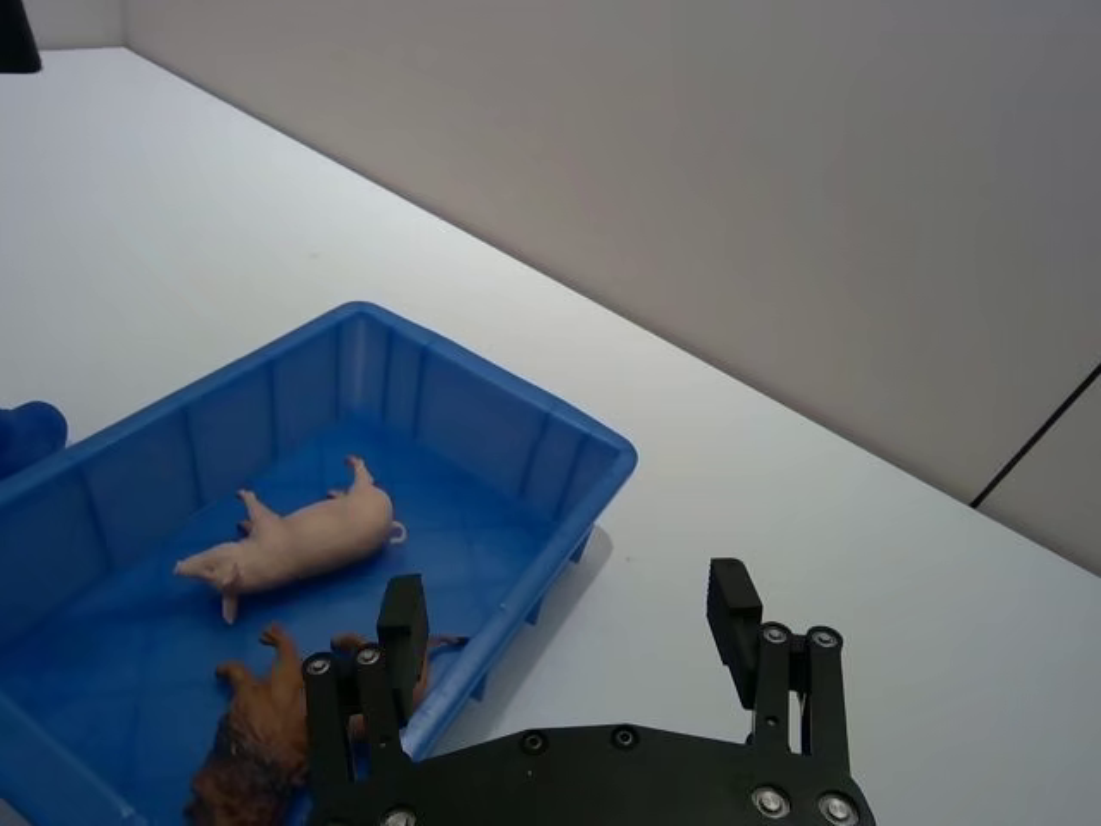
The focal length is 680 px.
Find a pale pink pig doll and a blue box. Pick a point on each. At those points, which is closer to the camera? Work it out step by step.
Pale pink pig doll: at (334, 532), depth ≈ 30.3 cm
Blue box: at (499, 474), depth ≈ 37.2 cm
Depths: 30.3 < 37.2
Closer to the camera: pale pink pig doll
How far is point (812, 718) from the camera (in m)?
0.133
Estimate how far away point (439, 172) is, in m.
0.607
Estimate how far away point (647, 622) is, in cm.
34.1
